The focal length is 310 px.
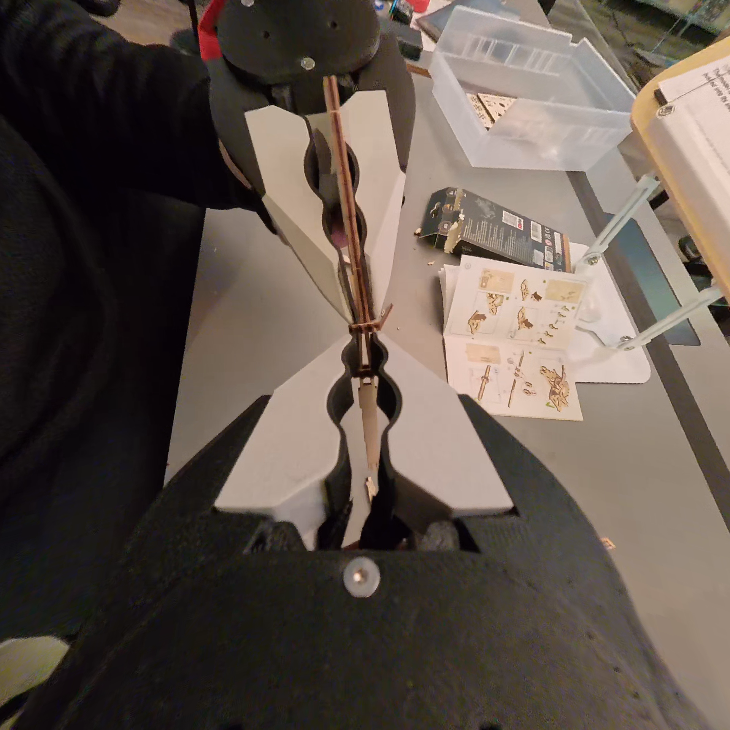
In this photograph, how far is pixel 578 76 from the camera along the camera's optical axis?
559mm

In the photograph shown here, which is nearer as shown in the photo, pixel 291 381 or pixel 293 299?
pixel 291 381

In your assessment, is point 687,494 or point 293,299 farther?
point 687,494

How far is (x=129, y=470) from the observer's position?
23.5 cm

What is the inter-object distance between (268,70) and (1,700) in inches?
42.90

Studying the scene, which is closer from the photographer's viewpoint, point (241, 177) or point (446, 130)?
point (241, 177)

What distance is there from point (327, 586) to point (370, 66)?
7.64 inches

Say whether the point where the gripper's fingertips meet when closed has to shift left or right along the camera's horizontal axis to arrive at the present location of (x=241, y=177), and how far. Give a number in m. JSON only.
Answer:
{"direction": "left", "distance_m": 0.075}

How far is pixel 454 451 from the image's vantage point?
0.076 metres

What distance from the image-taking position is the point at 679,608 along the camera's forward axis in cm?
29.4

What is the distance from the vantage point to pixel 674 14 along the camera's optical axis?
134.79 inches

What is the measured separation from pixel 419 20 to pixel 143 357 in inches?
32.14

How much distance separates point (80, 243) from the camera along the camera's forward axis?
225 mm

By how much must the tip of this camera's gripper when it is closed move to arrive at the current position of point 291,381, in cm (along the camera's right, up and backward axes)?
(-2.4, -2.0, 5.3)

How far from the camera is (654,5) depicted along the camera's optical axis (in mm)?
3411

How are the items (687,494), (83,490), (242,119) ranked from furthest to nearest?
(687,494), (83,490), (242,119)

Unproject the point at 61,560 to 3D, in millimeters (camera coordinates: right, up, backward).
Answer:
(-209, -135, -211)

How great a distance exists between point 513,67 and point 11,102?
70.4 cm

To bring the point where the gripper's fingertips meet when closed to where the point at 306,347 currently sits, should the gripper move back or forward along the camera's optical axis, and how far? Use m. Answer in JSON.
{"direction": "forward", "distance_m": 0.148}

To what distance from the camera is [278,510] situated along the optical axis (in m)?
0.063

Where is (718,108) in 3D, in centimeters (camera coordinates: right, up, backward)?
(32.2, 23.3, -27.9)

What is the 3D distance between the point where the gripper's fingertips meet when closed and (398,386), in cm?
6.0

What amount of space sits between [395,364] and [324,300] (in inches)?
9.24

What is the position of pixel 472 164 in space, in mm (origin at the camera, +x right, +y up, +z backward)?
(170, 317, -484)

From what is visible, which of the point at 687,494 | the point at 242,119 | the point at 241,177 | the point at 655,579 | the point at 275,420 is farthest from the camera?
the point at 687,494

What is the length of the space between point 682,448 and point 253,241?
56.0 cm

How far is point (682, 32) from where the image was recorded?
11.466ft
